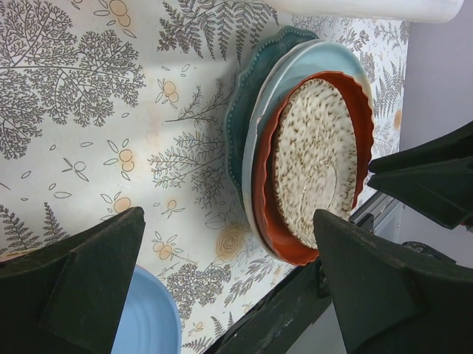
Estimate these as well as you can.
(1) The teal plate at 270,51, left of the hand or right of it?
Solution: right
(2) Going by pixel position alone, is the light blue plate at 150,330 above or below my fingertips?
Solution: below
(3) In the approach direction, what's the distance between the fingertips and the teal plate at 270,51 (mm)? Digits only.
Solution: 163
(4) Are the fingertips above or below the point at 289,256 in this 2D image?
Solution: above
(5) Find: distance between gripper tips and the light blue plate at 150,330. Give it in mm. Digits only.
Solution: 123
